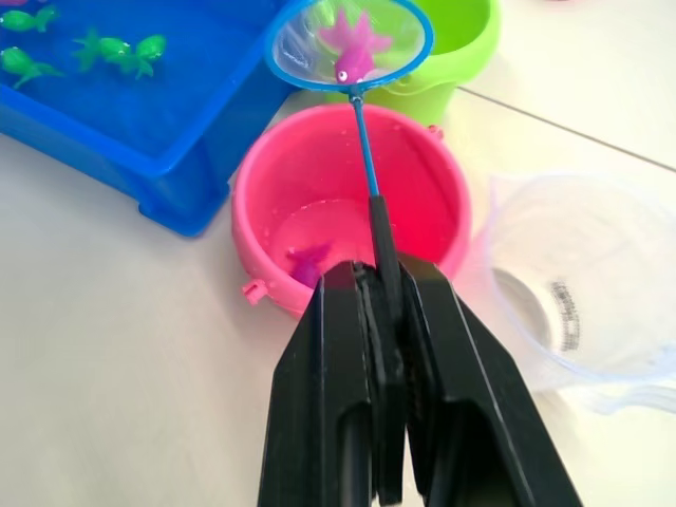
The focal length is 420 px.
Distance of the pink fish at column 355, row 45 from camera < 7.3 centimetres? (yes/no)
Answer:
No.
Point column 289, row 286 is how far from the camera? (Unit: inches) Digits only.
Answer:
7.1
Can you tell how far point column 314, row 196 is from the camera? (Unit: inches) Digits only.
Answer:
10.4
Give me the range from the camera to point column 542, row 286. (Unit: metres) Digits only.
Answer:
0.272
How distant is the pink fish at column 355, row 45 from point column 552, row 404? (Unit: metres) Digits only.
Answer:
0.229
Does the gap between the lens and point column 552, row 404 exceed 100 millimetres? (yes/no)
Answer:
Yes.
